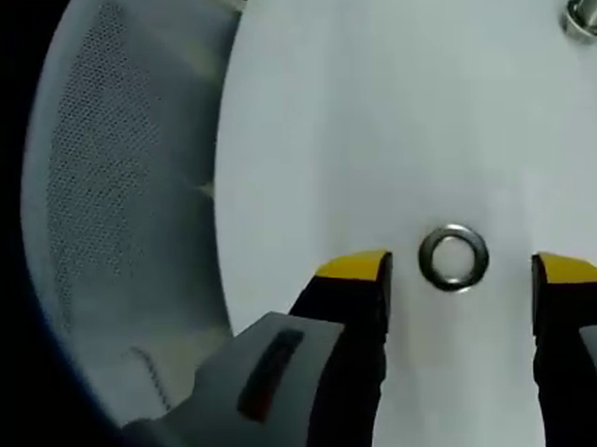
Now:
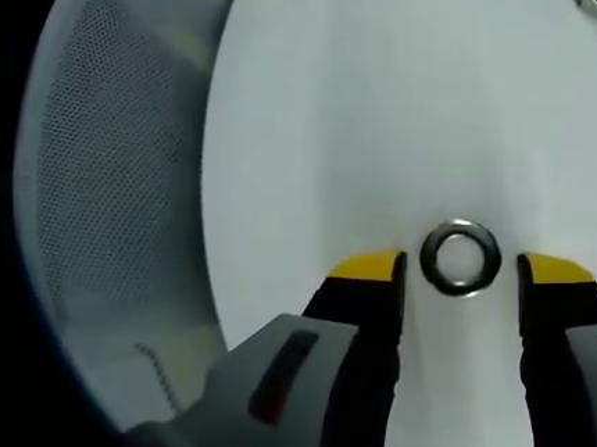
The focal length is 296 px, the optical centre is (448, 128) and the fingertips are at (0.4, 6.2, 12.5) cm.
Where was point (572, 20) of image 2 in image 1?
[557, 43]
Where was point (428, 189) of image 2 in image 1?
[424, 197]
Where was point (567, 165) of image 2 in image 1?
[549, 178]
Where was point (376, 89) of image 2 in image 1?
[378, 106]
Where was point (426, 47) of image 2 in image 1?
[423, 69]
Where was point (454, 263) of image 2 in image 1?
[448, 262]
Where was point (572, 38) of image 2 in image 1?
[556, 60]
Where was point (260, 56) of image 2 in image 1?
[270, 72]
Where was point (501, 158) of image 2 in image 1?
[490, 171]
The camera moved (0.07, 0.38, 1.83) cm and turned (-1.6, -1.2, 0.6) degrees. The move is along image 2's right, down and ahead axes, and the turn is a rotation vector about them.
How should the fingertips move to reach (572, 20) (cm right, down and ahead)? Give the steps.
In image 1: (557, 43)
Lens distortion: too large to triangulate
Depth ≈ 15.9 cm
Right of the camera ≈ 7.5 cm
Down from the camera ≈ -6.5 cm
Offset = (right, down, depth) − fingertips = (7.5, -6.5, 15.9) − (0.4, 6.2, 12.5) = (7.1, -12.7, 3.4) cm
Is that point where the fingertips would close? no
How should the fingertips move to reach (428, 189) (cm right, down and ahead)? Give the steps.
In image 1: (424, 197)
Lens distortion: small
Corrected for the turn = (424, 197) rotated by (1.6, 1.2, -0.6) degrees = (431, 188)
Shift in x = 431 − 428 = 3 px, too small to triangulate
Depth ≈ 13.1 cm
Right of the camera = (x − centre x) × depth / focal length = (428 − 448) × 13.1 / 296 = -0.9 cm
Down from the camera = (y − centre y) × depth / focal length = (189 − 128) × 13.1 / 296 = 2.7 cm
Offset = (right, down, depth) − fingertips = (-0.9, 2.7, 13.1) − (0.4, 6.2, 12.5) = (-1.3, -3.5, 0.6) cm
Is that point where the fingertips would close? no
